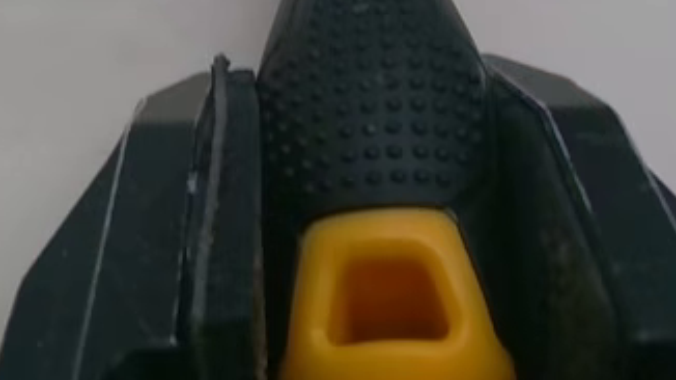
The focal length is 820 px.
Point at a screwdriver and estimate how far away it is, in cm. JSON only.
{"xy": [378, 127], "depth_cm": 8.0}
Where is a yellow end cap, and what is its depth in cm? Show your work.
Location: (397, 376)
Edges: (287, 342), (498, 342)
Span in pixels = 498 - 287 = 211 px
Physical span ≈ 1.8 cm
Depth = focal length * physical span / span in pixels = 820 * 1.8 / 211 = 7.0 cm
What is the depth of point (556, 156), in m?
0.070
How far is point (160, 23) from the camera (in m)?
0.121
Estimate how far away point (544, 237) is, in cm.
7.0
